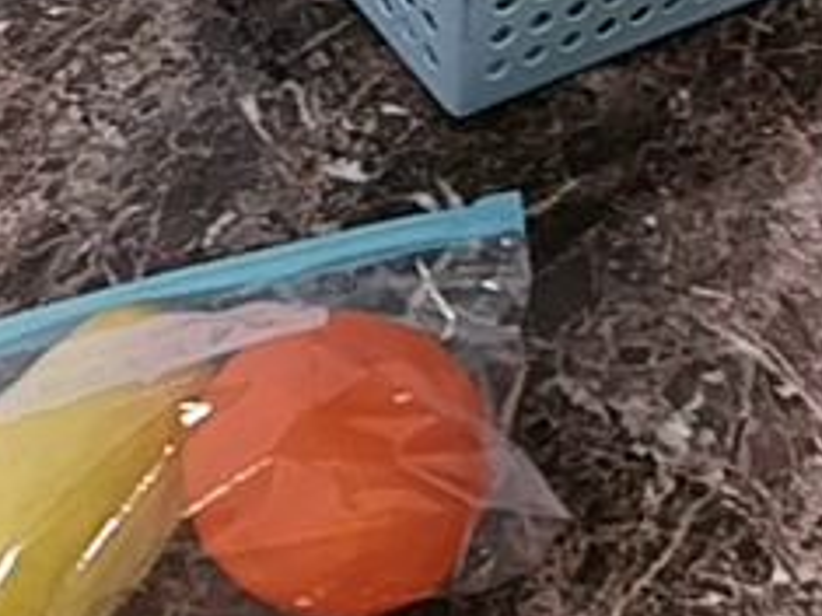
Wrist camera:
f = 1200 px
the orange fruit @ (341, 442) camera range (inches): 10.2
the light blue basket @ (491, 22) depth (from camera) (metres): 0.356
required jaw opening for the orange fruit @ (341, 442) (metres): 0.072
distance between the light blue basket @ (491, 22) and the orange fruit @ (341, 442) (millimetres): 162
